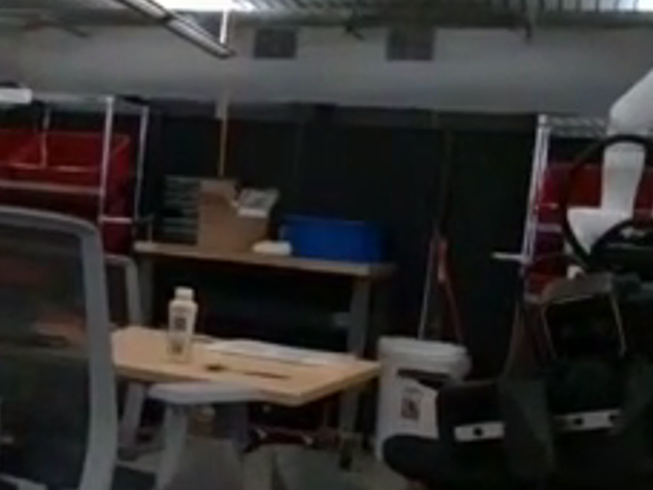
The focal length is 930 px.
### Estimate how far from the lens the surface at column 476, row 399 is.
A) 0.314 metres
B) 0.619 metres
B)

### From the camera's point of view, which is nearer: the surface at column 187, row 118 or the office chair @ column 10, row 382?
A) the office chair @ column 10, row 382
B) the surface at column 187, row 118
A)

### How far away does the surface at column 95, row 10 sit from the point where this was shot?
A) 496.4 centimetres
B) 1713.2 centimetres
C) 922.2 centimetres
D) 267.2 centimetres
A)

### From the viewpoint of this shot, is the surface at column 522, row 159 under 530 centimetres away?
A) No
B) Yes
B)

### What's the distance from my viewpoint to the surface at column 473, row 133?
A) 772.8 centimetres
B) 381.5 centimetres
B)

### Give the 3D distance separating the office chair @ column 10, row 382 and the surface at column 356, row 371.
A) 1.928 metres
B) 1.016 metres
B)

